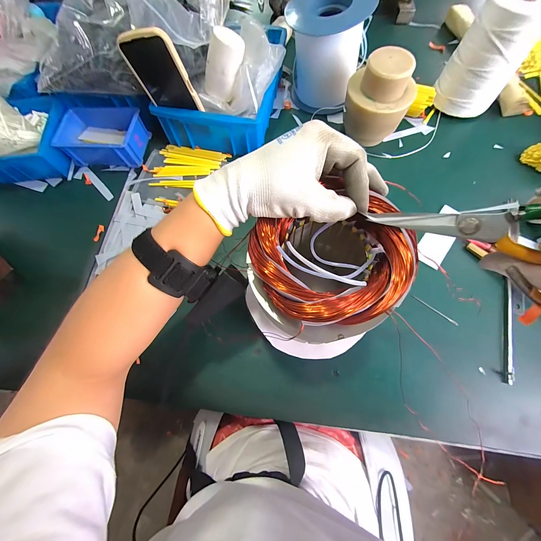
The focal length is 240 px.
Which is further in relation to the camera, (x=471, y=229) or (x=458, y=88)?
(x=458, y=88)

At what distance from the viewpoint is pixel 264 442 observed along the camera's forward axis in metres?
0.403

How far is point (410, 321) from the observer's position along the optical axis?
368 millimetres

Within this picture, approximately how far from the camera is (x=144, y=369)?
13.88 inches

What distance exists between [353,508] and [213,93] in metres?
0.691

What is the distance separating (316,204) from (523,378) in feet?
1.300

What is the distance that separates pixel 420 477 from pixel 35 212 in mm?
1442

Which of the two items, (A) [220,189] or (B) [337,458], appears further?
(B) [337,458]

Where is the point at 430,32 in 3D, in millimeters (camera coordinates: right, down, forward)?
(400, -594, 595)

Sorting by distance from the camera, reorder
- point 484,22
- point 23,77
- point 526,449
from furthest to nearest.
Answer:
point 23,77 > point 484,22 > point 526,449

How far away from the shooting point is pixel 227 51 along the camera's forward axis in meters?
0.371

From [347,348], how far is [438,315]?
0.156 meters

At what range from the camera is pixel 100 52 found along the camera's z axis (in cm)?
37.1

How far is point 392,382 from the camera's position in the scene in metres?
0.339

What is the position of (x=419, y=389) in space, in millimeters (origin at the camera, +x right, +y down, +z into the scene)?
(209, 166, 333)

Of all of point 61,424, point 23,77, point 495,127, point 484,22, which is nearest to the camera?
point 61,424

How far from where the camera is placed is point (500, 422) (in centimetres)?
31.3

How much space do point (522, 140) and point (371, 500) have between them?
70.5cm

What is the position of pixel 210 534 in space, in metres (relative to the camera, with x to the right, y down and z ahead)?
(-0.046, 0.202, 0.182)

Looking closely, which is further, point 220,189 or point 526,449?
point 526,449

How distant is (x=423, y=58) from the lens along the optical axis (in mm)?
599

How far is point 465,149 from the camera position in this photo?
1.523 ft

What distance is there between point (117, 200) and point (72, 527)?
445 mm
